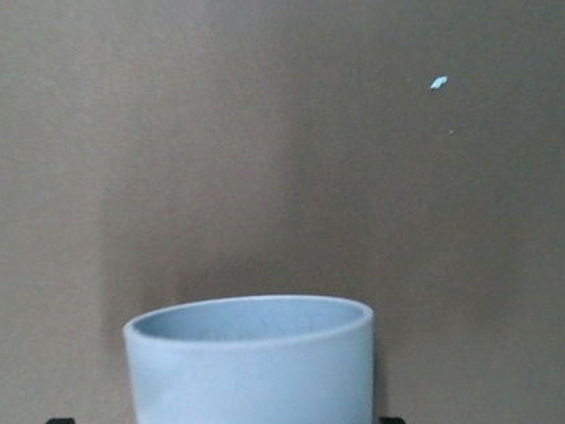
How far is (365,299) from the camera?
208 mm

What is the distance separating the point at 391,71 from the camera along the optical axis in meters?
0.222

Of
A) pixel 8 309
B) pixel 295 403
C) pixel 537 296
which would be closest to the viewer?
pixel 295 403

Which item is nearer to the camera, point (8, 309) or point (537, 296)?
point (8, 309)

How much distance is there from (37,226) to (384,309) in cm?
14.5

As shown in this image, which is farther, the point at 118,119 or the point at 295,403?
the point at 118,119

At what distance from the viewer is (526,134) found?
0.224 meters

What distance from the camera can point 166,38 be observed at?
0.214m

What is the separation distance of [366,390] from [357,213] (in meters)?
0.072

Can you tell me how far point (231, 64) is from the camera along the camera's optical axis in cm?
21.6

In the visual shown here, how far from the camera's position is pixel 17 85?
0.206 meters

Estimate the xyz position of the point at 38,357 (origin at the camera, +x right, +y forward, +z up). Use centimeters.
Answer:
(-9.7, 19.3, -5.8)

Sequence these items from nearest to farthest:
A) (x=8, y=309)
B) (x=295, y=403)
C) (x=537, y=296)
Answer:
(x=295, y=403), (x=8, y=309), (x=537, y=296)

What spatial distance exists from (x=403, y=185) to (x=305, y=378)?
4.03 inches

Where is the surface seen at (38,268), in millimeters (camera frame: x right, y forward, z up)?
(-98, 197, -23)

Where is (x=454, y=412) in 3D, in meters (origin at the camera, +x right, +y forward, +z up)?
(0.070, 0.206, -0.082)

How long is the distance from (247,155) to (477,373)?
130mm

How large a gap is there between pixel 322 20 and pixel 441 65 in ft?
0.175

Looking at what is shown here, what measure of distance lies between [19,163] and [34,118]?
0.064ft

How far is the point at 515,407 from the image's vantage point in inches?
8.22

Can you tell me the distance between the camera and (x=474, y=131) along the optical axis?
222 millimetres

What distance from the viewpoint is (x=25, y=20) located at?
0.689 ft

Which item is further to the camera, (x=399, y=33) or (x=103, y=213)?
(x=399, y=33)
